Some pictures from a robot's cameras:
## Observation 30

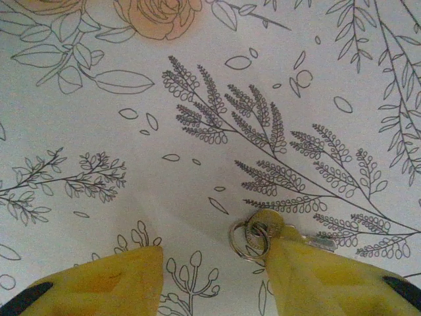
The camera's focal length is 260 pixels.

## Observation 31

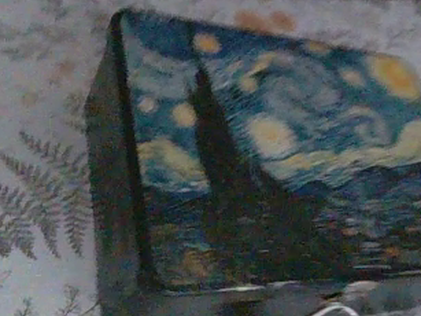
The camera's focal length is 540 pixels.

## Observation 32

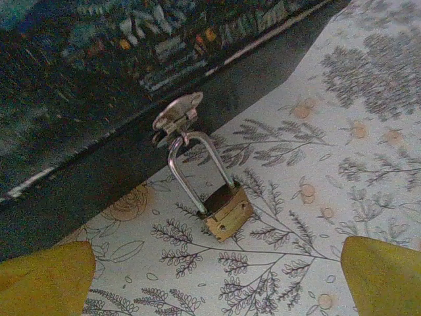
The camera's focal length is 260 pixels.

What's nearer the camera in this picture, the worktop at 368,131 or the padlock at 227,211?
The padlock, it seems.

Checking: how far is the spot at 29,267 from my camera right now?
3 in from the camera.

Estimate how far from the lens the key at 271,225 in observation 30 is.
Somewhere near 4 in.

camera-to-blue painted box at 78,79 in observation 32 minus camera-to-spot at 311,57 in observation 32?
Just about -5 in.

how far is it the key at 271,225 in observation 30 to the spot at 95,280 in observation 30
roughly 2 in

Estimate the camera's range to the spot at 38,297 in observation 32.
The spot at 38,297 in observation 32 sits about 3 in away.

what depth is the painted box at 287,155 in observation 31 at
The depth is 12 in.

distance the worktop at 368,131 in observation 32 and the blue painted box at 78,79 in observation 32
Best guess: 8 in.

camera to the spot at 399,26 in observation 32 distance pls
It's about 9 in away.

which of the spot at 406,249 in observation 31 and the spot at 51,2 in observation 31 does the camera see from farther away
The spot at 51,2 in observation 31 is further.

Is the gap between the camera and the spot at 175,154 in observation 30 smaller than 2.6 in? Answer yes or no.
No.

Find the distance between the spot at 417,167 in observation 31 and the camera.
The depth is 14 in.

